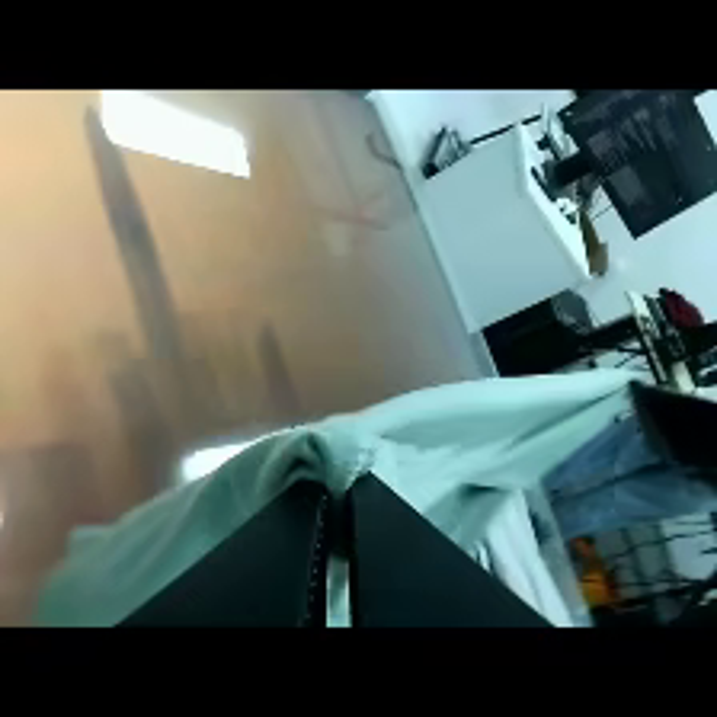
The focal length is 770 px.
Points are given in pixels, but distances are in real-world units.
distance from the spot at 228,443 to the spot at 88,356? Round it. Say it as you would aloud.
fifteen centimetres
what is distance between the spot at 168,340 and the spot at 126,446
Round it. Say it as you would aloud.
twelve centimetres
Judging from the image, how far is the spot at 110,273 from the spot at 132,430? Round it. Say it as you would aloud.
fourteen centimetres
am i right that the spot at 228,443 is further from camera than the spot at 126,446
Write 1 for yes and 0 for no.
1
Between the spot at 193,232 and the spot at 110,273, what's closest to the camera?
the spot at 110,273
